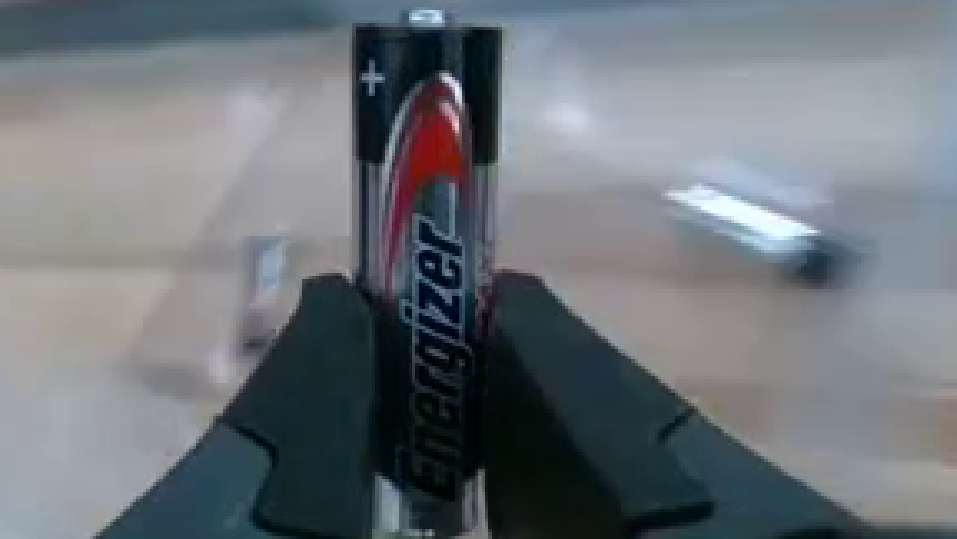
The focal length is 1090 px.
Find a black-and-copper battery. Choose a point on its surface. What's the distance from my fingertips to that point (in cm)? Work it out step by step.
Where the fingertips would meet: at (428, 331), depth ≈ 10.9 cm
Black-and-copper battery: at (423, 58), depth ≈ 9.5 cm
Ahead = object depth − fingertip depth = 9.5 − 10.9 = -1.4 cm
Right of the fingertips ≈ -0.2 cm
Down from the fingertips ≈ -2.6 cm
Total distance = √(ahead² + right² + down²) = √((-1.4)² + (-0.2)² + (-2.6)²) = 3.0 cm
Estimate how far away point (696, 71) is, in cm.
33.0
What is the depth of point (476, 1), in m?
0.377
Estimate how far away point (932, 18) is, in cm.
30.8
